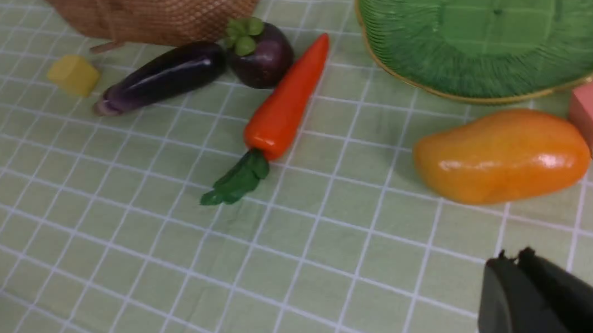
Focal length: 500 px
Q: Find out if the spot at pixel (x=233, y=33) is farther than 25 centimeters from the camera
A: yes
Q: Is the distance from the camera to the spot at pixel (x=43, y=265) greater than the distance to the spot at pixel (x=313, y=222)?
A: yes
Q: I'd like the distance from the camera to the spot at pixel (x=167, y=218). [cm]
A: 48.2
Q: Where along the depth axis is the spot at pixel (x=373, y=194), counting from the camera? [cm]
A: 42.3
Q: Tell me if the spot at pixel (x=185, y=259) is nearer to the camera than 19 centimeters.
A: no
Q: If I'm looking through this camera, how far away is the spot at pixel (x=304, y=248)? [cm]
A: 42.1
